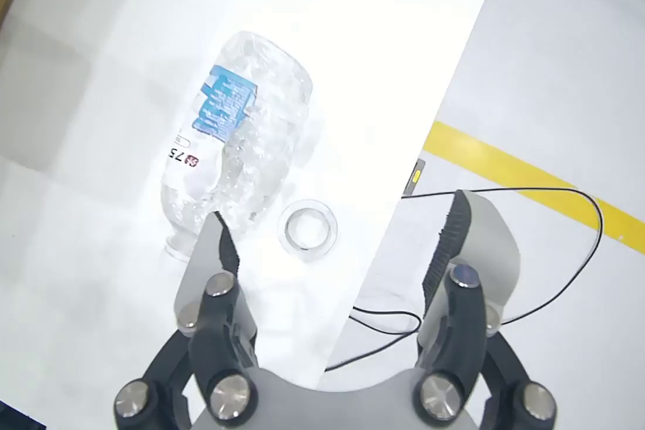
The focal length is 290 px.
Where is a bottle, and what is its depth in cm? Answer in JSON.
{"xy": [232, 151], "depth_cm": 19.7}
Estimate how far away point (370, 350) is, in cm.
81.6
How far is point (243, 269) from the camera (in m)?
0.240
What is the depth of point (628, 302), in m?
0.894
